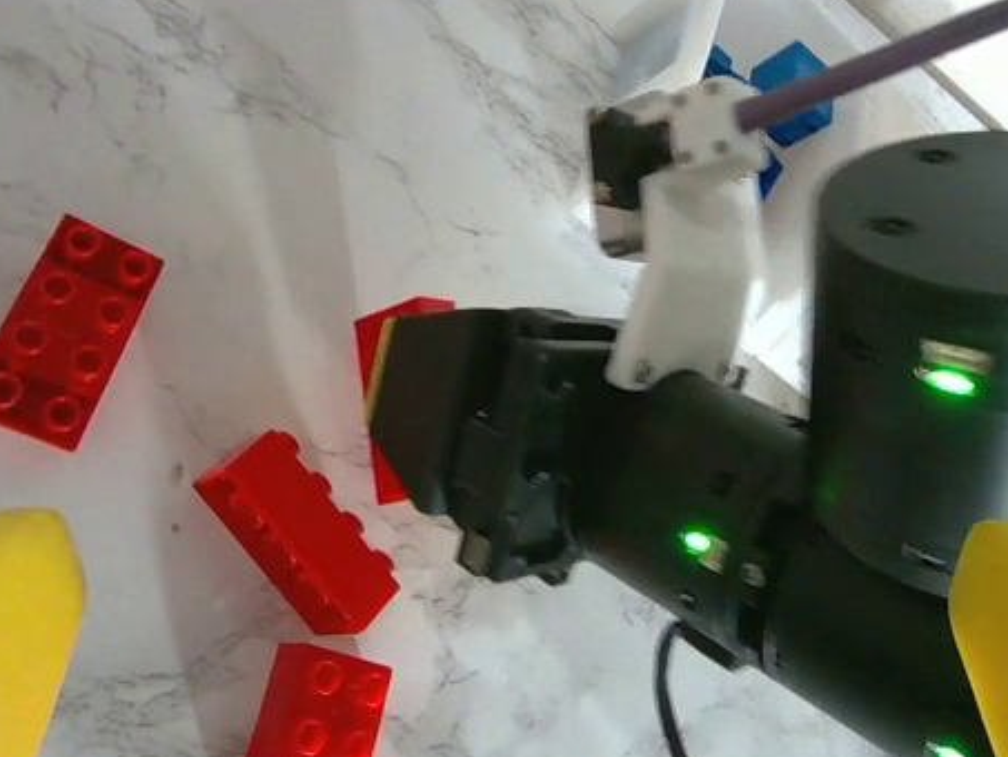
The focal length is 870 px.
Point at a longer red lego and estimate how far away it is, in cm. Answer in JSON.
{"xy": [274, 504], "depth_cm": 25.2}
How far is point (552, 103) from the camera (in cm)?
42.5
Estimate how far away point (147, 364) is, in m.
0.27
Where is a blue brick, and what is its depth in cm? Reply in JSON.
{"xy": [793, 56], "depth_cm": 45.3}
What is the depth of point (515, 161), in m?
0.40
